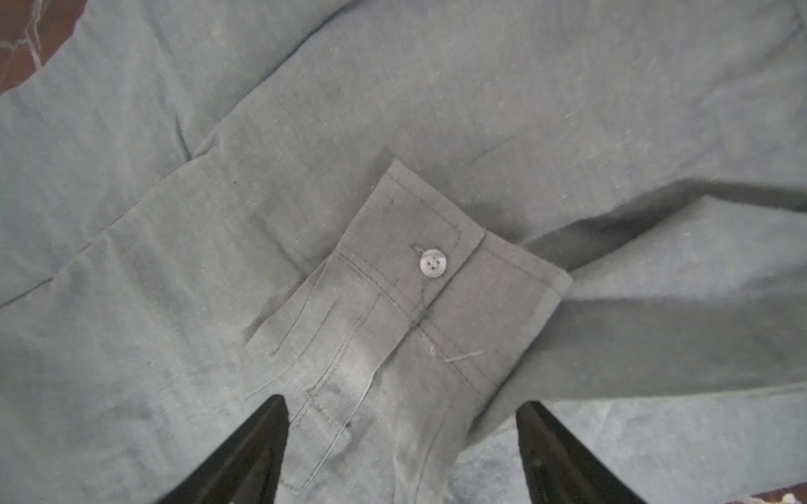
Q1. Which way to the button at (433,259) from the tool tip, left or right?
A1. I'm going with right.

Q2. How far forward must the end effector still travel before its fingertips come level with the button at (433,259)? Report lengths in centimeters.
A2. Around 5.0 centimeters to go.

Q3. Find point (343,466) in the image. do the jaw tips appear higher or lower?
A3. In the image, the jaw tips appear higher than point (343,466).

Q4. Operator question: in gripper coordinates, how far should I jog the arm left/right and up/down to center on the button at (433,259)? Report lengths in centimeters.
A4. The gripper should go 1.5 centimeters to the right and 2.8 centimeters up.

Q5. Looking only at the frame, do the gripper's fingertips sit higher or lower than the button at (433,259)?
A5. The gripper's fingertips are lower in the frame.

